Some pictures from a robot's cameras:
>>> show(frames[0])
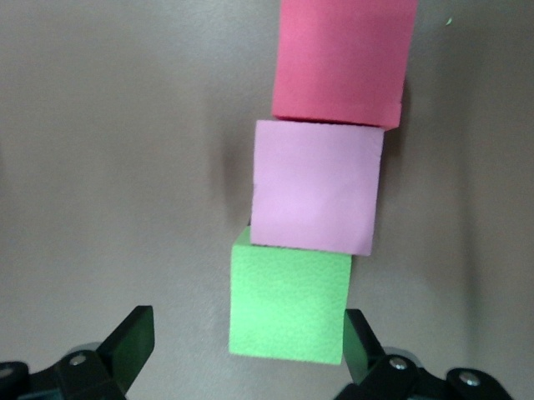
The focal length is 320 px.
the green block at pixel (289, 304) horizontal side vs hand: right
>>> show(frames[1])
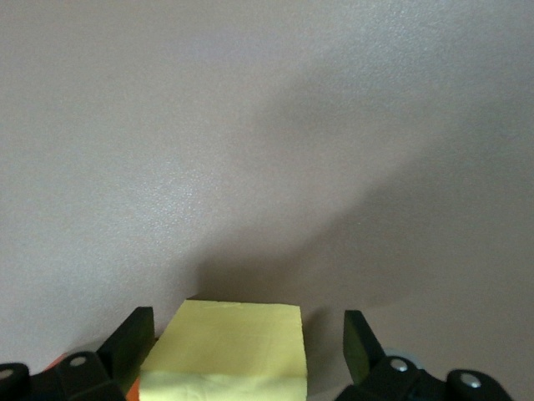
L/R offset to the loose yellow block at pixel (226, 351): left: 7 millimetres
